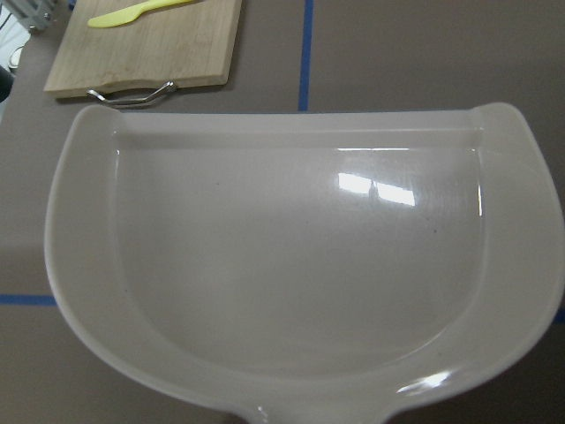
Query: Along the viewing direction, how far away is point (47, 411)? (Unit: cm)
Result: 37.3
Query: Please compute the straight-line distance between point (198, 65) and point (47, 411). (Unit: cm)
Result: 37.6
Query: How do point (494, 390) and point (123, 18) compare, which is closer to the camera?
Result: point (494, 390)
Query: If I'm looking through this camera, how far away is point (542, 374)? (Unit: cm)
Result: 29.4
